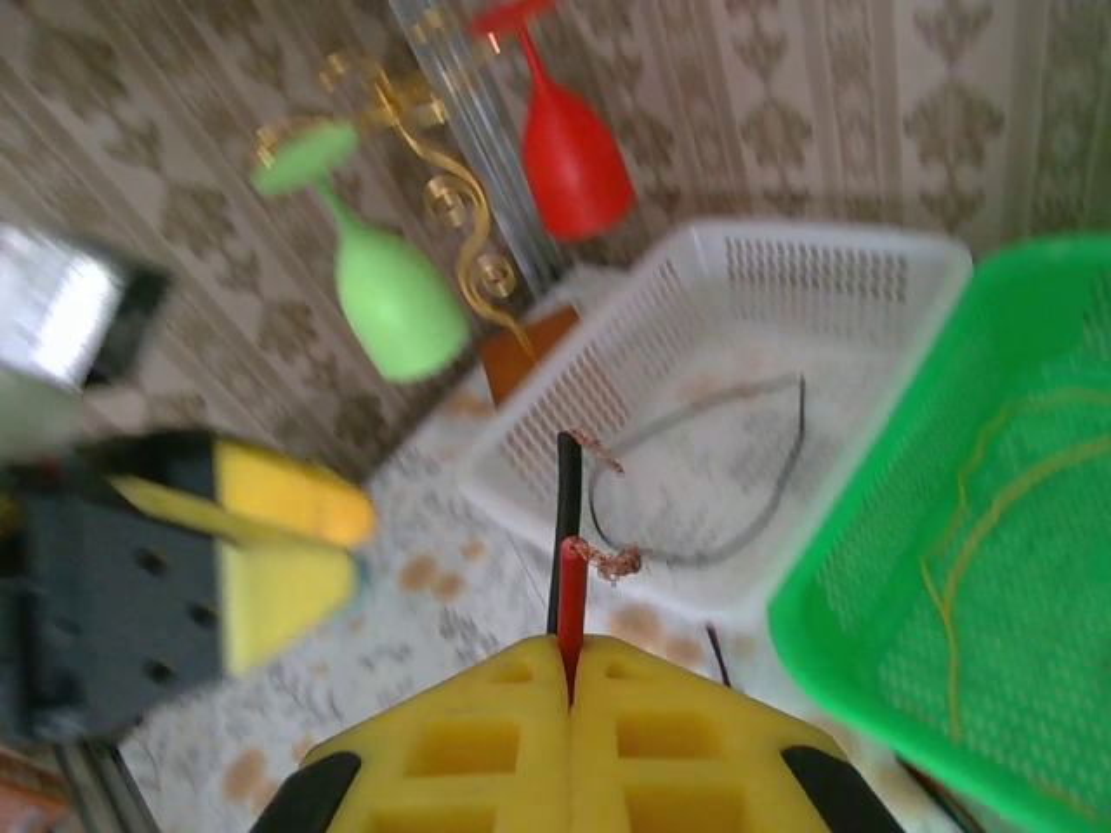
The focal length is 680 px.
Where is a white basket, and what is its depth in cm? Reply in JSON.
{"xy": [839, 304], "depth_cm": 57.6}
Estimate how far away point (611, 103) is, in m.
0.675
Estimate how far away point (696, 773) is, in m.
0.061
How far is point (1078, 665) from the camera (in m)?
0.368
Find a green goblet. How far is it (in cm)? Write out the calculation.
Position in the image: (403, 311)
Edges: (291, 136), (433, 373)
Size in pixels = √((433 - 291)² + (373 - 136)²) = 276 px
Real size ≈ 19.0 cm
Depth = focal length × real size / size in pixels = 680 × 19.0 / 276 = 46.8 cm
